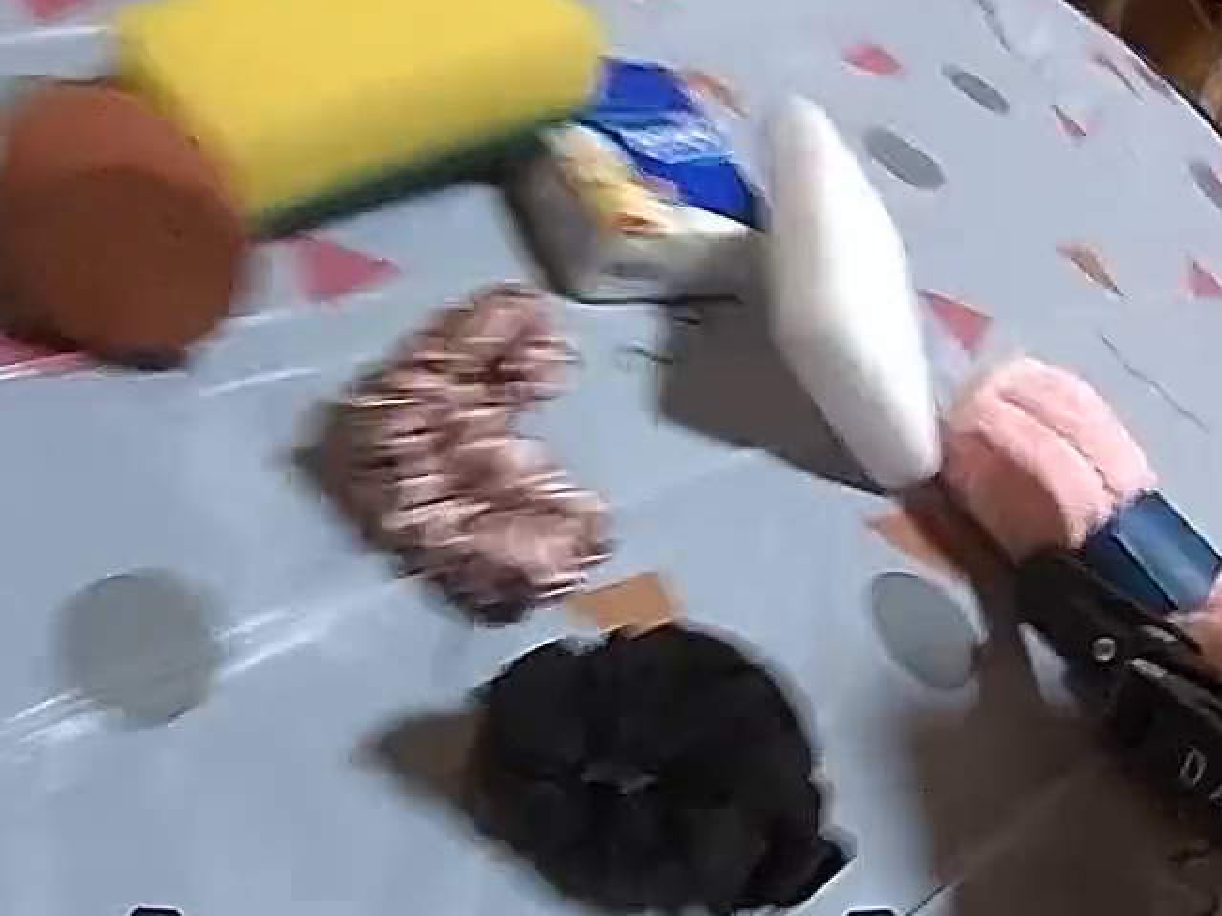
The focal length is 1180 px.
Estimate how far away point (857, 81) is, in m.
0.40
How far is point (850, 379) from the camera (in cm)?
24.7
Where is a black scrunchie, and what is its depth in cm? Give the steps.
Location: (653, 783)
Edges: (467, 810), (814, 751)
Size in the image = sqrt((814 - 467)**2 + (810 - 751)**2) = 352 px
Physical size ~ 6.0 cm
Distance = focal length * physical size / size in the image = 1180 * 6.0 / 352 = 20.1 cm
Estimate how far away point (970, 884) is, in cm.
22.2
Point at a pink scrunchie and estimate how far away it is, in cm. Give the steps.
Location: (471, 477)
Edges: (403, 340), (547, 603)
Size in the image = sqrt((547 - 403)**2 + (603 - 340)**2) = 300 px
Physical size ~ 5.7 cm
Distance = focal length * physical size / size in the image = 1180 * 5.7 / 300 = 22.4 cm
